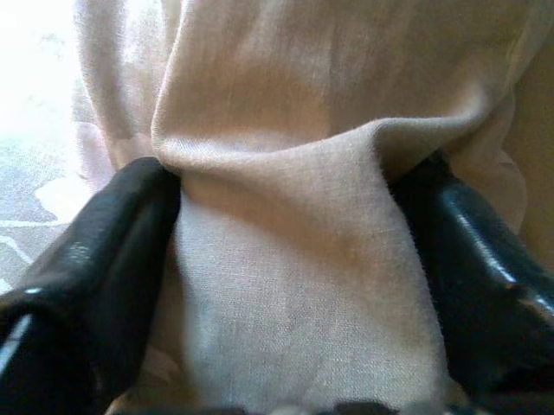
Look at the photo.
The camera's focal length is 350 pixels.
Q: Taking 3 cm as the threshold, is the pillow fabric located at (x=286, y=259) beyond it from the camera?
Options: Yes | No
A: Yes
